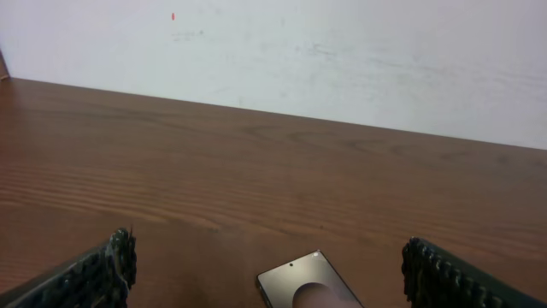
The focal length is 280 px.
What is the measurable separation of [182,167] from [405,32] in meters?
0.491

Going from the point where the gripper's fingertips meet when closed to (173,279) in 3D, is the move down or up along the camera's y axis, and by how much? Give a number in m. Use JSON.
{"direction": "down", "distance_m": 0.082}

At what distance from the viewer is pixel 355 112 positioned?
62.8 cm

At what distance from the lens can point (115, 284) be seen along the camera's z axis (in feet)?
0.276

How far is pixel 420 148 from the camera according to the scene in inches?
22.73

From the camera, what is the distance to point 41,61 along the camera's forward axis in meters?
0.571

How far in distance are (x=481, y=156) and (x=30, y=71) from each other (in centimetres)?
97.4

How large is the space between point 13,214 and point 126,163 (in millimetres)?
130

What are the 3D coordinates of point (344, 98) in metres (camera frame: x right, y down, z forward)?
(0.152, -0.122, 0.611)

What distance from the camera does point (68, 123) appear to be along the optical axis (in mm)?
462

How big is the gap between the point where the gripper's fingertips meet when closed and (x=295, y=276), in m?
0.191

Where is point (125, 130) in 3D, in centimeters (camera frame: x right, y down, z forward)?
(-25.6, -4.1, 47.0)

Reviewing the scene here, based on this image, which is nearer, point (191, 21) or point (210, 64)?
point (191, 21)

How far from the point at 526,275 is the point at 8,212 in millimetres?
583

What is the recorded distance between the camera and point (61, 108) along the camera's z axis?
505 millimetres

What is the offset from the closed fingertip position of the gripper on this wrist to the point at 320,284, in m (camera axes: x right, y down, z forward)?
(0.043, 0.089, 0.167)

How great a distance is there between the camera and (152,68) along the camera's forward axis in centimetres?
57.7

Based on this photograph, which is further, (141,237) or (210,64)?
(210,64)

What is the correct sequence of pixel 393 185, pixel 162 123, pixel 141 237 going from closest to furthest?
pixel 141 237 < pixel 393 185 < pixel 162 123

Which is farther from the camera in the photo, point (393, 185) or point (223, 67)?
point (223, 67)

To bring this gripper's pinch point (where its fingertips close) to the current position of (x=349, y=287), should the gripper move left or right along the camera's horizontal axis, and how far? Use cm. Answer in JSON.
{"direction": "right", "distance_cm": 7.1}

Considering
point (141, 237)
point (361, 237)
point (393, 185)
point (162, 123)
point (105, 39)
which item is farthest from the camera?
point (105, 39)

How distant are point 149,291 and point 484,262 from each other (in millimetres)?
371

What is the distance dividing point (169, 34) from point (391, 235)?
52.8 cm

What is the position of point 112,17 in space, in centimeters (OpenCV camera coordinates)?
(-31.4, -26.4, 53.0)

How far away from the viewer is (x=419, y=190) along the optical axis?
0.441 m

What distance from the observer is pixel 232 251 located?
0.293m
